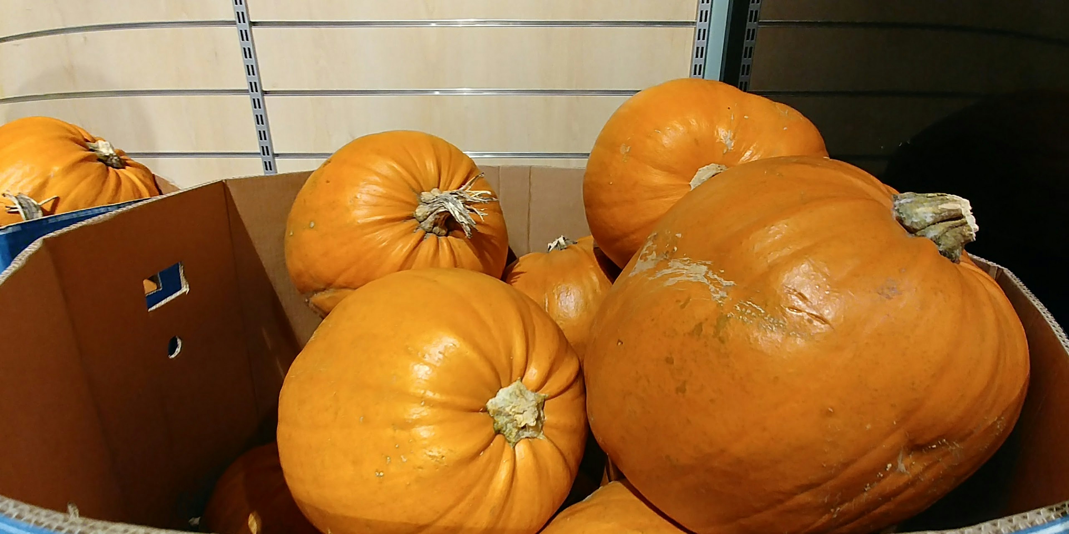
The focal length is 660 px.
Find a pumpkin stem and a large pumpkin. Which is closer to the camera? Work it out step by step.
Pumpkin stem: at (938, 220), depth: about 58.8 cm
Large pumpkin: at (679, 153), depth: about 89.2 cm
Compare the depths: 58.8 < 89.2
Closer to the camera: pumpkin stem
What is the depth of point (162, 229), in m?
0.89
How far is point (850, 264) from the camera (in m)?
0.56
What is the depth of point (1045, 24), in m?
0.91
